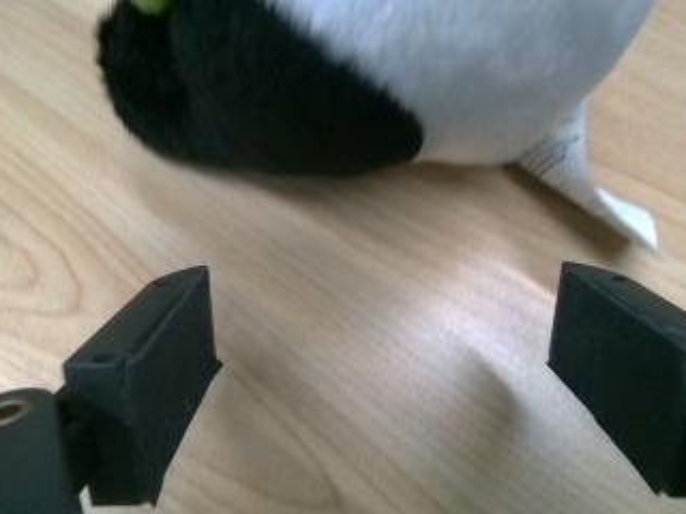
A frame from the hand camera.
In camera coordinates, the creased white fabric label at column 571, row 165 has a depth of 12.7 centimetres.
In camera coordinates, the spot at pixel column 146, row 425 has a depth of 6.4 centimetres.
In camera coordinates, the spot at pixel column 359, row 360 has a depth of 11.3 centimetres.
In camera coordinates, the spot at pixel column 275, row 442 has a depth of 10.3 centimetres.
In camera coordinates, the spot at pixel column 376, row 153 has a depth of 10.2 centimetres.
In camera coordinates, the spot at pixel column 423, row 236 has a depth of 13.1 centimetres.
Measured point to point, the creased white fabric label at column 571, row 165 and the spot at pixel column 275, row 442 are 10.5 centimetres apart.
